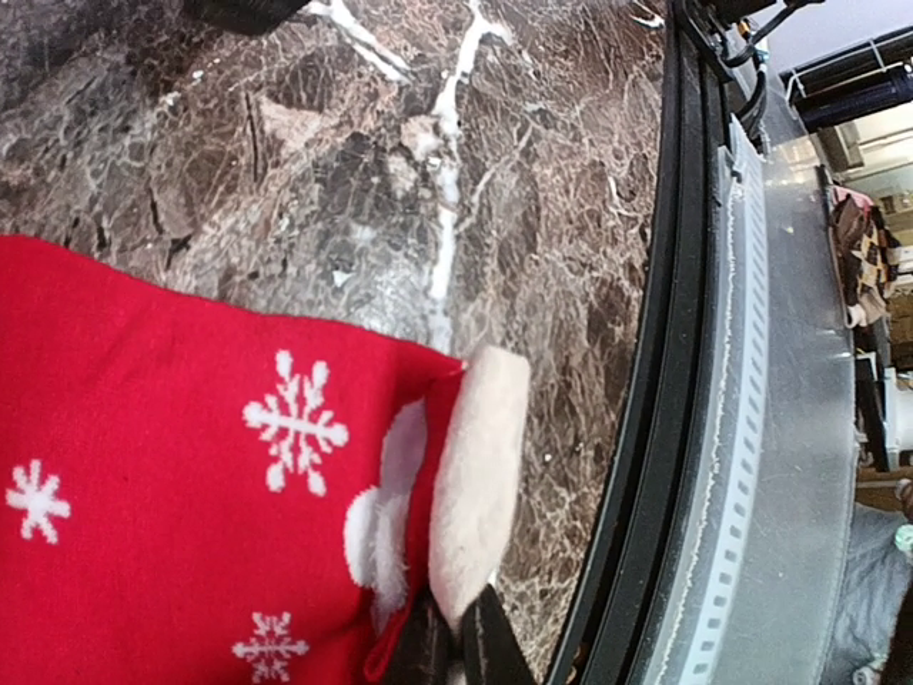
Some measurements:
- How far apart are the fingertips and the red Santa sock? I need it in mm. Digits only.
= 53
